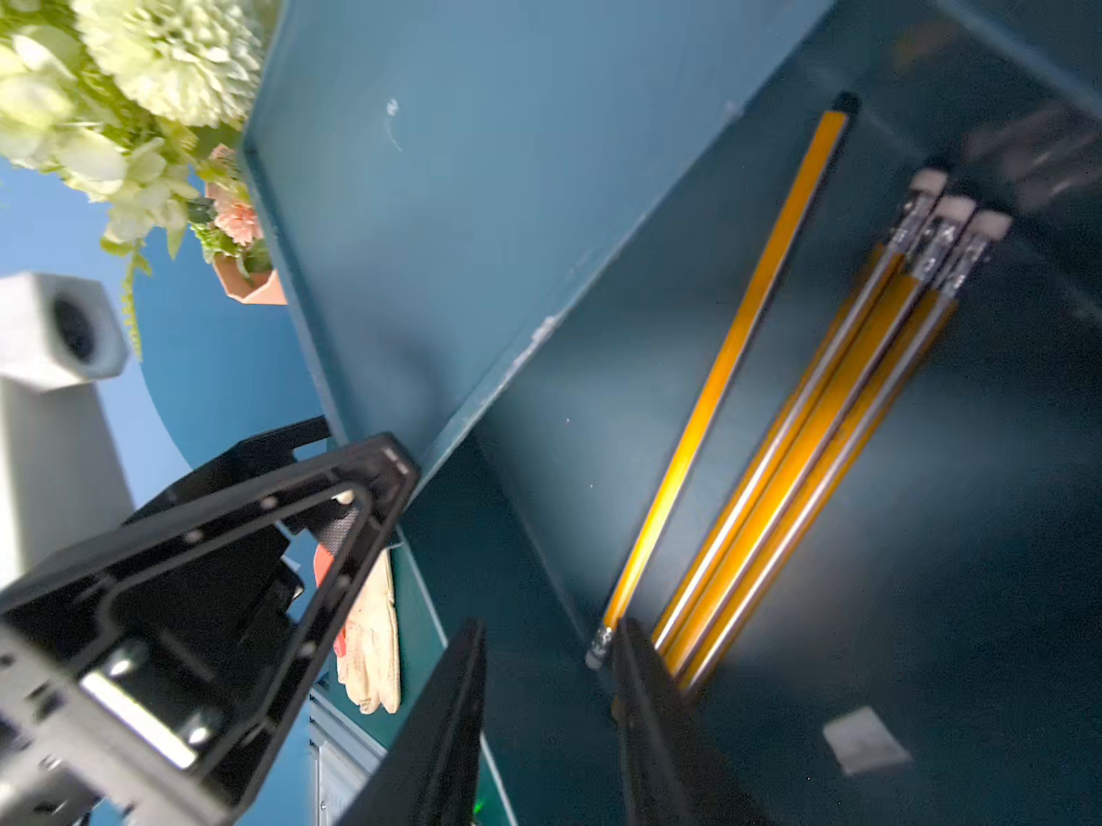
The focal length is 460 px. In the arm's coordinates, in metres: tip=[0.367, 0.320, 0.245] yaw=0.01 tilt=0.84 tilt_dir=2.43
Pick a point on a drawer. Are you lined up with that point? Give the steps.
Drawer: at (1023, 500)
Where the gripper would land if lowered straight down: (705, 572)
Error right in the image ~ 0.074 m
Error up in the image ~ 0.029 m
Image right, in the arm's axes = (cos(yaw), sin(yaw)) = (cos(0.01), sin(0.01)) = (1.000, 0.010)
Image up, in the arm's axes = (-sin(yaw), cos(yaw)) = (-0.010, 1.000)
Move = error right * image right + error up * image up = 0.074 * (1.000, 0.010) + 0.029 * (-0.010, 1.000) = (0.074, 0.030) m
Target = tip + move = (0.367, 0.320) + (0.074, 0.030) = (0.441, 0.350) m
Length of the move = sqrt(0.074**2 + 0.030**2) = 0.080 m
Lined up (within 0.02 m)? 0.080 >= 0.02, so no
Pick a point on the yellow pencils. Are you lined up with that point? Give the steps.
Yellow pencils: at (804, 457)
Where the gripper would land if lowered straight down: (705, 572)
Error right in the image ~ 0.029 m
Error up in the image ~ 0.038 m
Image right, in the arm's axes = (cos(yaw), sin(yaw)) = (cos(0.01), sin(0.01)) = (1.000, 0.010)
Image up, in the arm's axes = (-sin(yaw), cos(yaw)) = (-0.010, 1.000)
Move = error right * image right + error up * image up = 0.029 * (1.000, 0.010) + 0.038 * (-0.010, 1.000) = (0.029, 0.038) m
Target = tip + move = (0.367, 0.320) + (0.029, 0.038) = (0.396, 0.358) m
Length of the move = sqrt(0.029**2 + 0.038**2) = 0.048 m
Lined up (within 0.02 m)? 0.048 >= 0.02, so no
